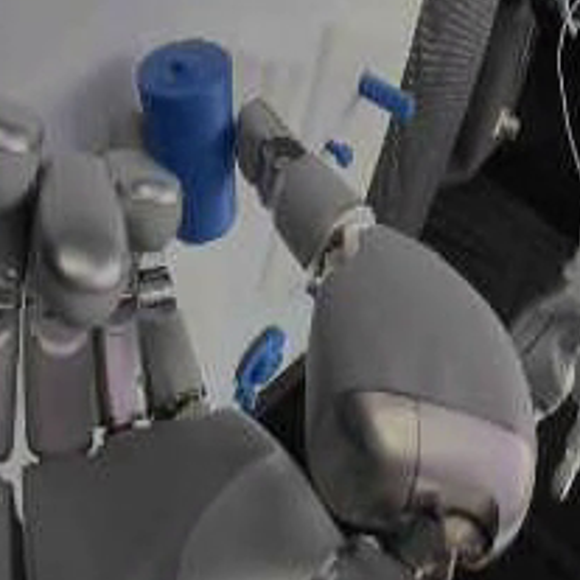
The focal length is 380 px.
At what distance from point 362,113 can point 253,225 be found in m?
0.126

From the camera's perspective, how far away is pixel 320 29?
7.99 inches

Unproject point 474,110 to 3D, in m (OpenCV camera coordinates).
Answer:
(0.670, -0.466, 1.193)

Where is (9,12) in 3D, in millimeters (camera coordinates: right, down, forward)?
(-87, -68, 81)

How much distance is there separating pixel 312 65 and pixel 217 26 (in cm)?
8.4

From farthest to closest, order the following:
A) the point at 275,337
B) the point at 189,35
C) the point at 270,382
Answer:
the point at 270,382
the point at 275,337
the point at 189,35

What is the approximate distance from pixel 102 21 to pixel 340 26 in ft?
0.526

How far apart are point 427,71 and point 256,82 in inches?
11.55

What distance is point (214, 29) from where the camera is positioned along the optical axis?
0.147m

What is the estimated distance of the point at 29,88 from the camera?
0.325 feet

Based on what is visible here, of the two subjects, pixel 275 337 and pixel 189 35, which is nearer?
pixel 189 35

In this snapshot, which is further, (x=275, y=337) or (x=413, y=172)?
(x=413, y=172)

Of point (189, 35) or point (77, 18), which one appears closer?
point (77, 18)

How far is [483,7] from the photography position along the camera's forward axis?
1.560ft

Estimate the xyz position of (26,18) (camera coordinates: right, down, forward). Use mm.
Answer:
(-84, -68, 86)

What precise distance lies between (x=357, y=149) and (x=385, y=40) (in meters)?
0.079

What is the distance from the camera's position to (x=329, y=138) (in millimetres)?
266

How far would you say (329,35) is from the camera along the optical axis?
0.212 meters

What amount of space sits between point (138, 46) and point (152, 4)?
15mm

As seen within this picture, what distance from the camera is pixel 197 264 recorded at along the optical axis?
22.7cm

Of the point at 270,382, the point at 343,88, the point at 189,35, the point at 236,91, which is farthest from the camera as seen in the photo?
the point at 270,382

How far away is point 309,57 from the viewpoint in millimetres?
208

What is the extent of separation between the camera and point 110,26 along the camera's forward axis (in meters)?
0.111
